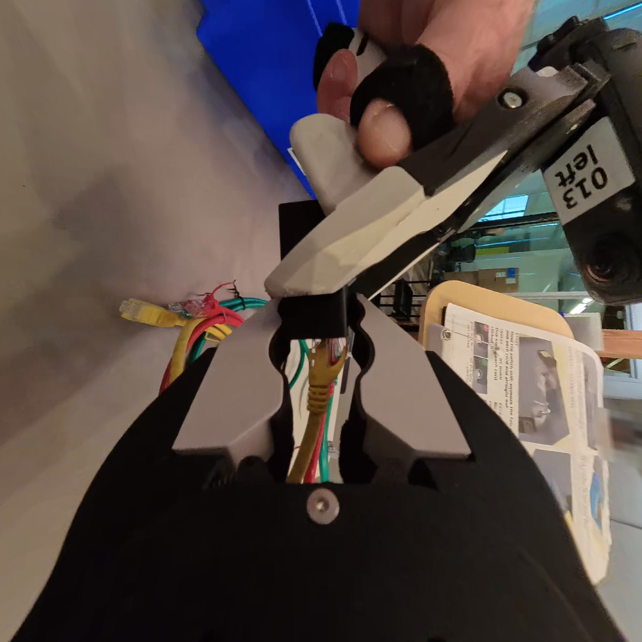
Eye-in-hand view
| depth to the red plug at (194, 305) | 19 centimeters |
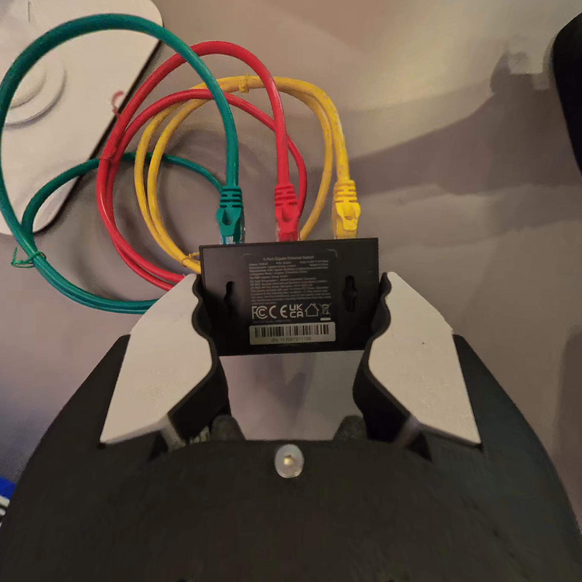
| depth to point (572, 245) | 22 centimeters |
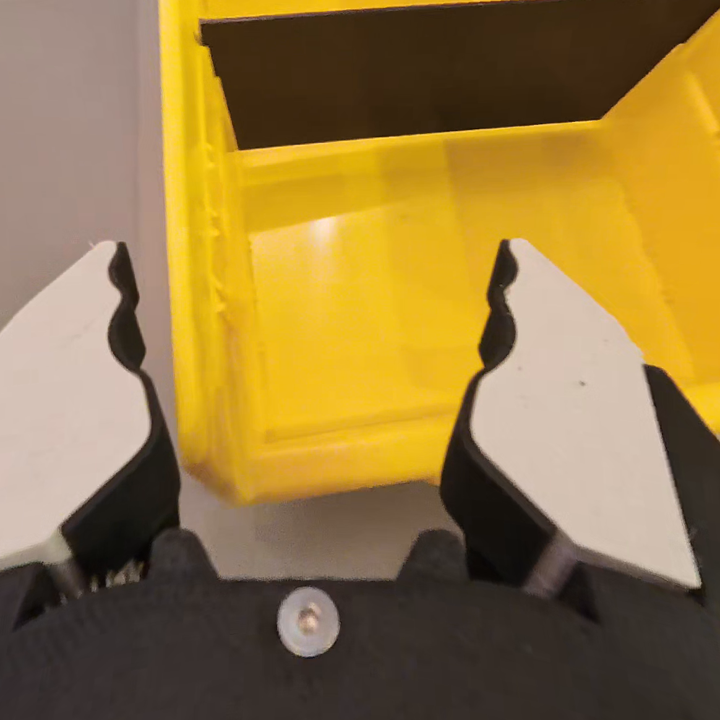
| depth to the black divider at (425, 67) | 18 centimeters |
